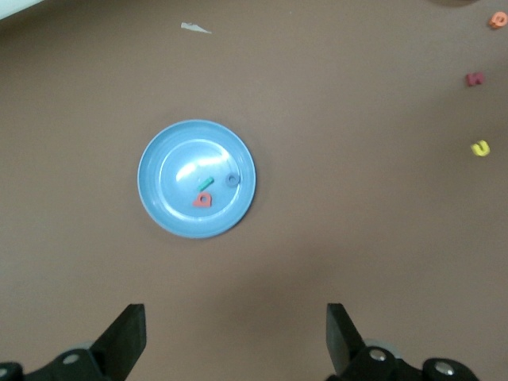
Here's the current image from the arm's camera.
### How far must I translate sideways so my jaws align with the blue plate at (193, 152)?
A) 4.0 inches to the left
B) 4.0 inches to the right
A

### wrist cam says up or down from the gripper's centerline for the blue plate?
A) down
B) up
B

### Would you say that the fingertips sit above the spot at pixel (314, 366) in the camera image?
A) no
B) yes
B

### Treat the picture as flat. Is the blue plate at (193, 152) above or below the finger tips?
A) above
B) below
A

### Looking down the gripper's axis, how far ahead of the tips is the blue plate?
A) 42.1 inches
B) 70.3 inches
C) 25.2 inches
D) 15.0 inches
D

